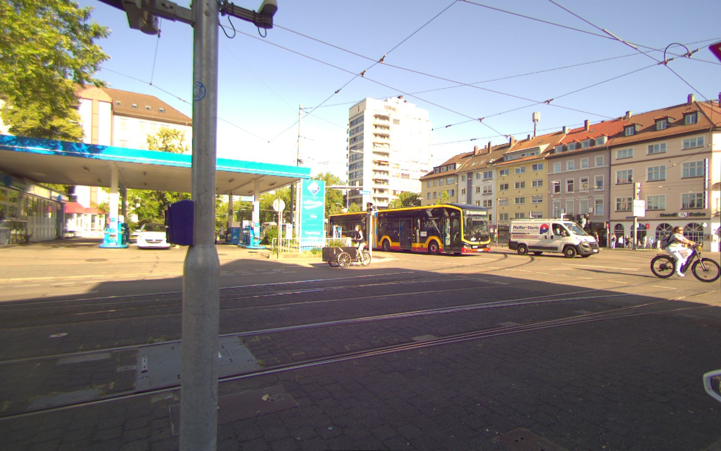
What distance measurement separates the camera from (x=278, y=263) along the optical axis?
49.6 ft

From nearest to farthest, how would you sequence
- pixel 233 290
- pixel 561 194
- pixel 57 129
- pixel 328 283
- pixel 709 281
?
pixel 233 290, pixel 328 283, pixel 709 281, pixel 57 129, pixel 561 194

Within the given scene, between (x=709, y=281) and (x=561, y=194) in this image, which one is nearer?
(x=709, y=281)

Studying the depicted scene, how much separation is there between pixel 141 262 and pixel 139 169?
467 inches

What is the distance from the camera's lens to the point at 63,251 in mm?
16059

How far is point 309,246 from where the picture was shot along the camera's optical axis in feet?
61.9

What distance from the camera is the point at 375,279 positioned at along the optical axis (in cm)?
987

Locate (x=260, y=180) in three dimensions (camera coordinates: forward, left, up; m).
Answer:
(28.15, 7.87, 3.45)

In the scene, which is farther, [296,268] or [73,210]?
[73,210]

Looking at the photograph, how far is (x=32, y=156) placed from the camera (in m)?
19.3

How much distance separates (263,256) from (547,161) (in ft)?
196

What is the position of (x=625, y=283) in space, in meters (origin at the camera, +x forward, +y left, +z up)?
(9.99, -7.09, -1.43)

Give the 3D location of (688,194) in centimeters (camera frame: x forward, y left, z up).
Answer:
(4686, -4119, 413)

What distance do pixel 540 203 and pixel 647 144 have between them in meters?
17.2

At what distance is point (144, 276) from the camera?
35.0 feet

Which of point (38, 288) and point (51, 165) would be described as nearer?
point (38, 288)

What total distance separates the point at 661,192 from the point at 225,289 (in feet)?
195

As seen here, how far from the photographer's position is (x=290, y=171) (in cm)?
2357

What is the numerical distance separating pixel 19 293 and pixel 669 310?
40.6 feet

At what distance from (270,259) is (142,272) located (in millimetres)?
5224

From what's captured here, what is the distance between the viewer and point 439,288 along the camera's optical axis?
8529 millimetres

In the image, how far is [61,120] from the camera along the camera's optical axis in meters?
43.8

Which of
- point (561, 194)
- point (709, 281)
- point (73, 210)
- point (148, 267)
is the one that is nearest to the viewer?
point (709, 281)
